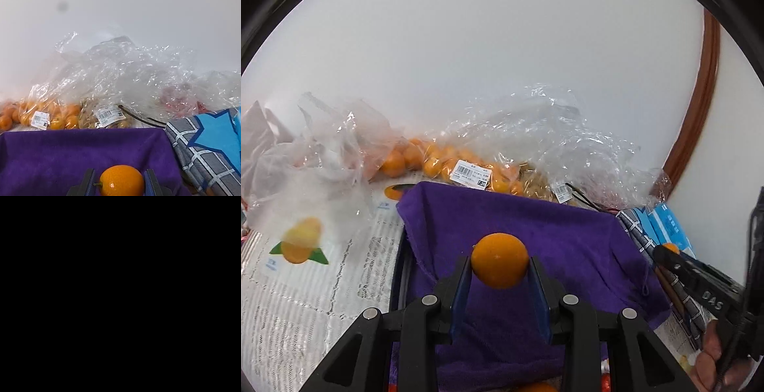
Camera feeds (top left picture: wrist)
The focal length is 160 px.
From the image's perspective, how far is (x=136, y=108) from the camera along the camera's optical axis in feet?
1.063

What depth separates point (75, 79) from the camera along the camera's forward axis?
0.376m

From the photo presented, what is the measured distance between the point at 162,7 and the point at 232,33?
0.696 feet

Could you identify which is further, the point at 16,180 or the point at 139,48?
the point at 139,48

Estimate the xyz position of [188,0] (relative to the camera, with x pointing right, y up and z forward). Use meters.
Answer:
(0.165, 0.253, 0.330)

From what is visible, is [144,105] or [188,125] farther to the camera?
[144,105]

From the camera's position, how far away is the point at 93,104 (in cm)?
34.1

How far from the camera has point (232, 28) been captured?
1.141 ft

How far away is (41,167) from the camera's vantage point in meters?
0.235

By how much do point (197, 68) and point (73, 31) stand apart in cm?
32.2

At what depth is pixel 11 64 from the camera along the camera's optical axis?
0.382 metres

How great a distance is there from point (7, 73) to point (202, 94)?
529 mm

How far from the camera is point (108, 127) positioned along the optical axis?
0.299 meters

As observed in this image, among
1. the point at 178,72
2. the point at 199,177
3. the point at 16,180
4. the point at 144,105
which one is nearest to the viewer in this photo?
the point at 199,177

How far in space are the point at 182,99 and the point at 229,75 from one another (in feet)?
0.607

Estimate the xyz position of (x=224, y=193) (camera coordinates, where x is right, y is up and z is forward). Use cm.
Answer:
(12.3, -10.2, 13.5)

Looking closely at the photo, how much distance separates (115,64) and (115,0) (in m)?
0.159

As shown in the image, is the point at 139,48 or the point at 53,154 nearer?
the point at 53,154

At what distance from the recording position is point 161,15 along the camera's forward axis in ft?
1.149

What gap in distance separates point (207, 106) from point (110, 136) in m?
0.232

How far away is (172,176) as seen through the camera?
0.180 meters

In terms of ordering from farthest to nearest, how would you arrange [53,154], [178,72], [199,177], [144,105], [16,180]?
[178,72] → [144,105] → [53,154] → [16,180] → [199,177]

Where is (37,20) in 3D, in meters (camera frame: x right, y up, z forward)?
(-0.204, 0.209, 0.343)
